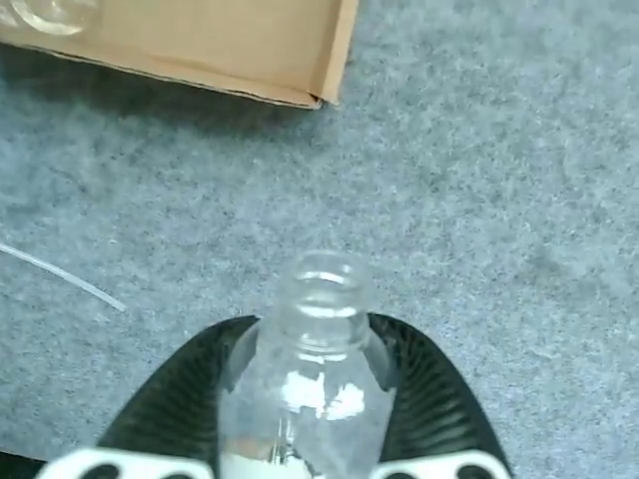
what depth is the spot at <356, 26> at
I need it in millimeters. Estimated at 187 millimeters.
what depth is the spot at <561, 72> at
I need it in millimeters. Estimated at 192 millimeters.
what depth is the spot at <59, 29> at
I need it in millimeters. Estimated at 183 millimeters.
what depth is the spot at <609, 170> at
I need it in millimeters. Estimated at 206 millimeters.
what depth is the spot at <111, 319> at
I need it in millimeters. Estimated at 231 millimeters.
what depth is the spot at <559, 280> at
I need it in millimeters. Estimated at 224 millimeters.
